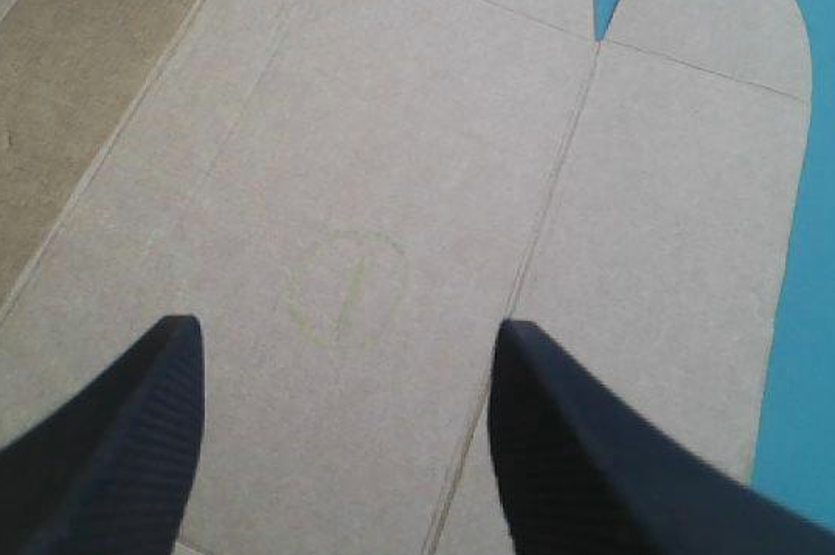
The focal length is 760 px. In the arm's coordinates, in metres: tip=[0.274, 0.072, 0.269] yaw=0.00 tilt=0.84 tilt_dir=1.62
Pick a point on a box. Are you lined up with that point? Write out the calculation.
Box: at (356, 113)
Spot straight below the gripper: (360, 486)
Error right in the picture ≈ -0.003 m
Error up in the picture ≈ 0.162 m
Picture right, in the arm's axes = (cos(yaw), sin(yaw)) = (cos(0.00), sin(0.00)) = (1.000, 0.000)
Picture up, in the arm's axes = (-sin(yaw), cos(yaw)) = (0.000, 1.000)
Move = error right × picture right + error up × picture up = -0.003 × (1.000, 0.000) + 0.162 × (0.000, 1.000) = (-0.003, 0.162) m
New position = tip + move = (0.274, 0.072) + (-0.003, 0.162) = (0.271, 0.234) m
Distance to move = √((-0.003)² + 0.162²) = 0.162 m
Lined up (within 0.02 m)? 0.162 ≥ 0.02, so no
